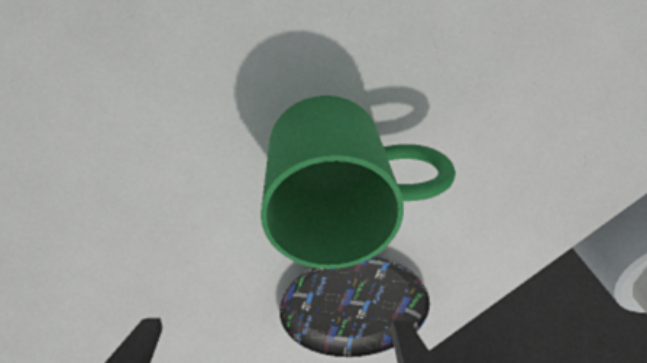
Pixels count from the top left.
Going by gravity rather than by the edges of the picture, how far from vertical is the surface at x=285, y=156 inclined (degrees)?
0
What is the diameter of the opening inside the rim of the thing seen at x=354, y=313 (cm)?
13.2
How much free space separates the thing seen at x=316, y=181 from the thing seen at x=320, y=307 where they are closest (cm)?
5.7
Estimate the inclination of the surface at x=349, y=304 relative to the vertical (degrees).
90
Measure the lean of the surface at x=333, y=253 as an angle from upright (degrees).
0
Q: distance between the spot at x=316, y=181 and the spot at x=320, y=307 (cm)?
13.9
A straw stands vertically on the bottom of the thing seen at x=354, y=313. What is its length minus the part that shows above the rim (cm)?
1.2
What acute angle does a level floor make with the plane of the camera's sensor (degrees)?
34
